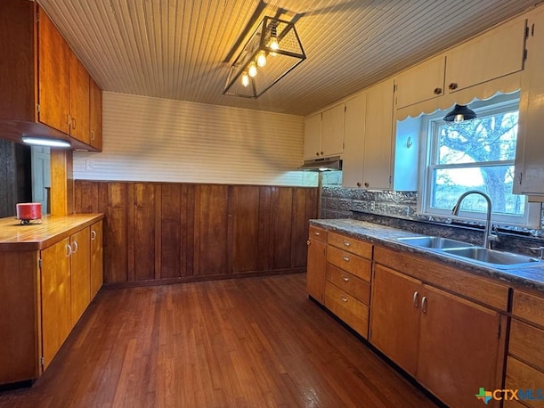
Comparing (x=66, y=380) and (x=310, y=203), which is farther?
(x=310, y=203)

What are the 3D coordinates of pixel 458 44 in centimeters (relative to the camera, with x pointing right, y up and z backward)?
(133, 114, -201)

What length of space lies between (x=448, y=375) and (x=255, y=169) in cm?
314

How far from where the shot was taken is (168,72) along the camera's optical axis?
275 cm

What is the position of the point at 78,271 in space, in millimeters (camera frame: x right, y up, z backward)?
(-1670, -580, -2448)

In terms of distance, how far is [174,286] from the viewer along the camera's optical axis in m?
3.65

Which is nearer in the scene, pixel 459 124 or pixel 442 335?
pixel 442 335

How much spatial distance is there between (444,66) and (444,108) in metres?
0.32

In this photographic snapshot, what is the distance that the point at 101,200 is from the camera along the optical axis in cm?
340

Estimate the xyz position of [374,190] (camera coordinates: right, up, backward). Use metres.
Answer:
(1.07, 0.15, -2.96)

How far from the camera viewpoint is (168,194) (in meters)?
3.66

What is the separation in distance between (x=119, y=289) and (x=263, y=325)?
194 centimetres

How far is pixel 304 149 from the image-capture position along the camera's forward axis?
4231mm

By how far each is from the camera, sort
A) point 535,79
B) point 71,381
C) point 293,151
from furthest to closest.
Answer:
point 293,151
point 71,381
point 535,79

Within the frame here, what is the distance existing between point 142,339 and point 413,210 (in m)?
2.71

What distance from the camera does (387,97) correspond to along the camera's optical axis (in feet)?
8.68

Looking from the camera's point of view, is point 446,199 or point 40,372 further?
point 446,199

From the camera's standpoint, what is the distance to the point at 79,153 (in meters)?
3.33

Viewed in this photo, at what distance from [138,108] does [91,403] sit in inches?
121

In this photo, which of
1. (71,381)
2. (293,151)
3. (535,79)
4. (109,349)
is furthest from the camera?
(293,151)

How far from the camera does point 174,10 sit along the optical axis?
1.74 meters

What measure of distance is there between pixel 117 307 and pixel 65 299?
3.03 feet

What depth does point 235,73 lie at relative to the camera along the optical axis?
8.53 ft
